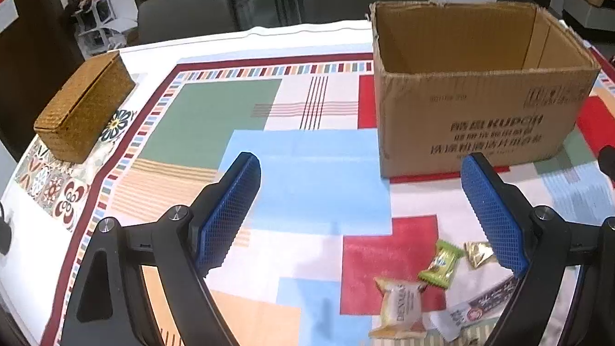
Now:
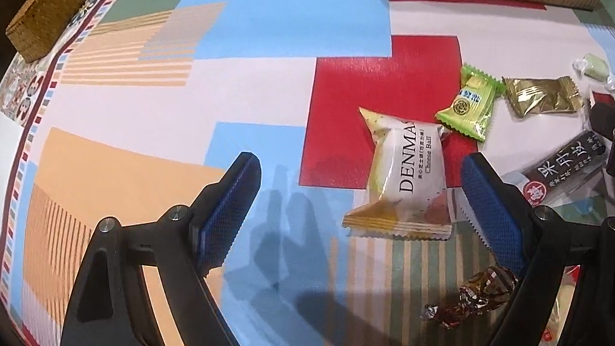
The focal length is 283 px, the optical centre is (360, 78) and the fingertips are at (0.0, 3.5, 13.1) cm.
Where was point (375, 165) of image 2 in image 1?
[383, 306]
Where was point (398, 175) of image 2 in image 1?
[396, 312]
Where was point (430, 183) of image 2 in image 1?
[413, 315]
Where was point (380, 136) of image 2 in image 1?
[385, 292]
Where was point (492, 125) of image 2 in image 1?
[454, 275]
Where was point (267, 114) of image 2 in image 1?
[314, 272]
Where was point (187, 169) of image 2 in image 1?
[261, 305]
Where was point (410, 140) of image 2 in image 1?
[402, 296]
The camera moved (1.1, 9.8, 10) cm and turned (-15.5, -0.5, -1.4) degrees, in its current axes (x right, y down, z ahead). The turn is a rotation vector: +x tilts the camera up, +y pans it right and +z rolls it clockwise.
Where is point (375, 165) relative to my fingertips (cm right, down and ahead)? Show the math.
Same point in image 1: (383, 306)
Lens distortion: too large to triangulate
Depth ≈ 11.8 cm
Right of the camera = (x - centre x) * depth / focal length = (375 - 360) * 11.8 / 283 = 0.6 cm
Down from the camera = (y - centre y) * depth / focal length = (165 - 78) * 11.8 / 283 = 3.6 cm
From the fingertips = (right, down, depth) - fingertips = (0.6, 3.6, 11.8) - (0.0, 3.5, 13.1) = (0.6, 0.1, -1.3) cm
Between the fingers? yes
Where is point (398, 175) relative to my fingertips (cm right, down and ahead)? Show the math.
Same point in image 1: (396, 312)
Lens distortion: too large to triangulate
Depth ≈ 11.1 cm
Right of the camera ≈ 1.5 cm
Down from the camera ≈ 4.0 cm
From the fingertips = (right, down, depth) - fingertips = (1.5, 4.0, 11.1) - (0.0, 3.5, 13.1) = (1.5, 0.5, -2.0) cm
Between the fingers? yes
